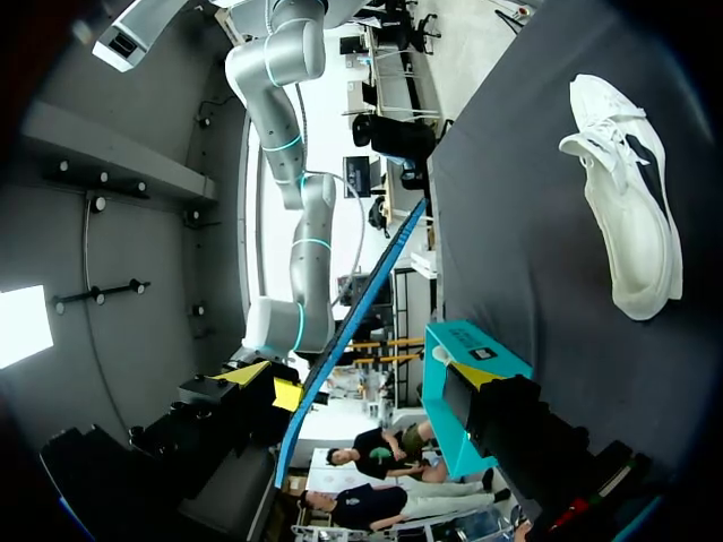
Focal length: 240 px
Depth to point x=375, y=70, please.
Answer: Its depth is about 2525 mm.
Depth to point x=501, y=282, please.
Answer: Its depth is about 495 mm.
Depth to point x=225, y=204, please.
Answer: Its depth is about 2780 mm.
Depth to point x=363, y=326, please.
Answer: Its depth is about 2388 mm.
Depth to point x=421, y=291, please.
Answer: Its depth is about 3239 mm.
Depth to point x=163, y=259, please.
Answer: Its depth is about 2049 mm.
